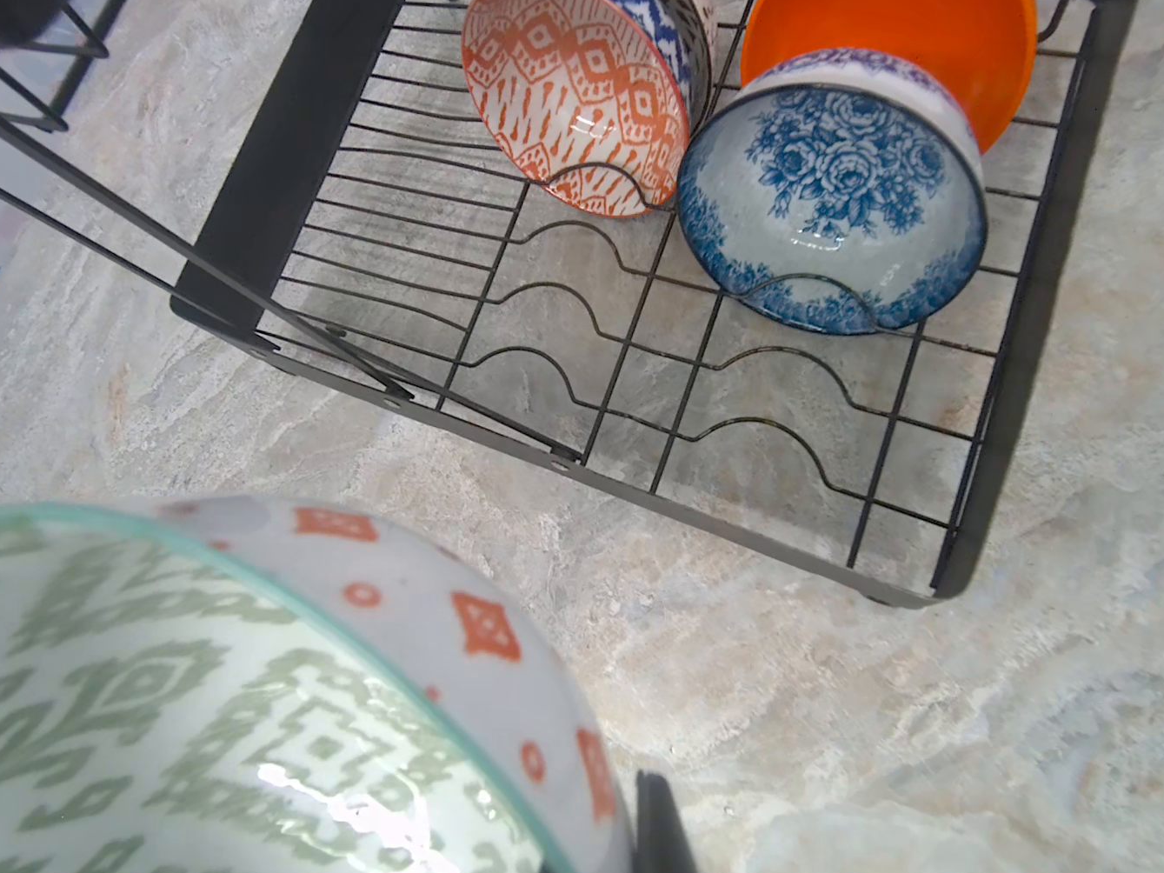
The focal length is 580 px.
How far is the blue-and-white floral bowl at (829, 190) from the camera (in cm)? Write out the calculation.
Physical span ~ 11.6 cm
Edge pixels: (816, 52), (845, 334)
Span in pixels = sqrt((845 - 816)**2 + (334 - 52)**2) = 283 px
Depth = focal length * physical span / span in pixels = 580 * 11.6 / 283 = 23.8 cm
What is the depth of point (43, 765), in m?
0.103
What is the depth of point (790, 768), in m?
0.258
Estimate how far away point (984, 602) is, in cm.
25.2
